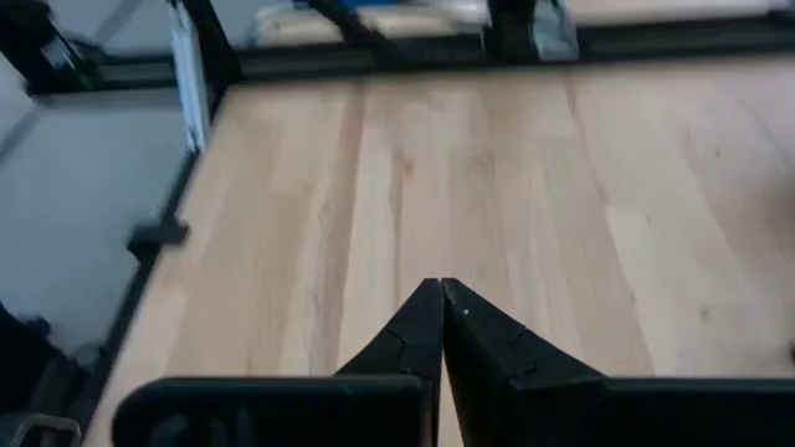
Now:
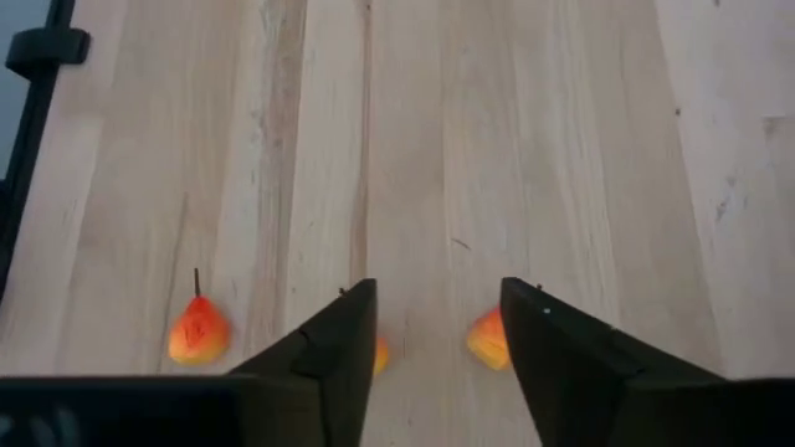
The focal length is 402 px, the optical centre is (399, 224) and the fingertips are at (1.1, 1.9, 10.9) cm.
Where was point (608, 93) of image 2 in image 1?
[579, 282]
